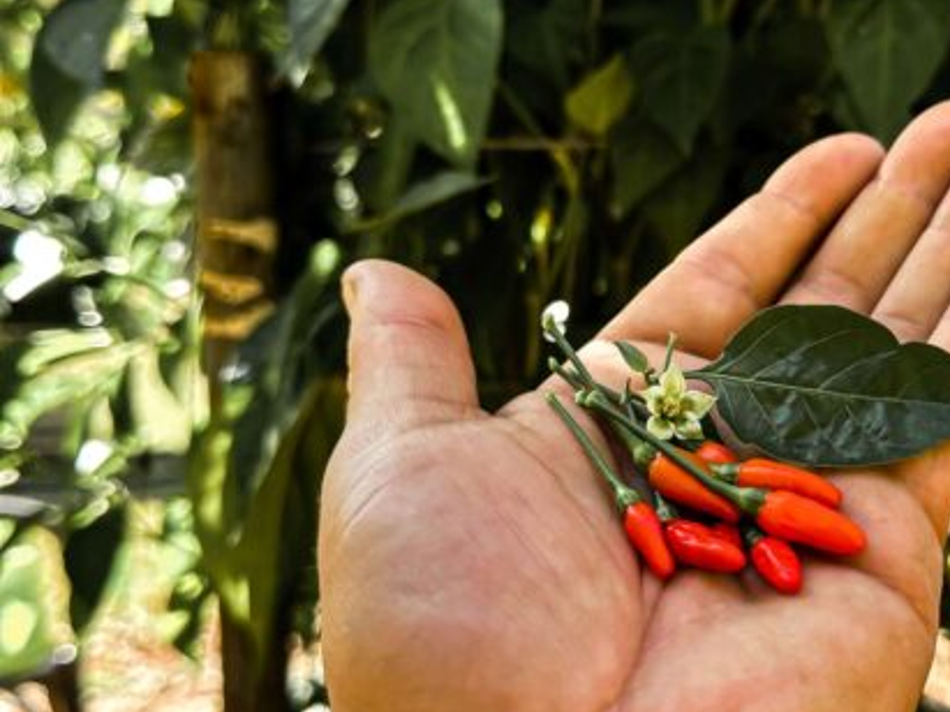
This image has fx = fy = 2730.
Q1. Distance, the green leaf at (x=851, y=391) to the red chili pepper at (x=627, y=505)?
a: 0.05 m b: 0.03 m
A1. a

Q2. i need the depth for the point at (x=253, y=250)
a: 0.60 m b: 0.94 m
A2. a

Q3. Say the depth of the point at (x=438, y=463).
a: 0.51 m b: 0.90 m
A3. a

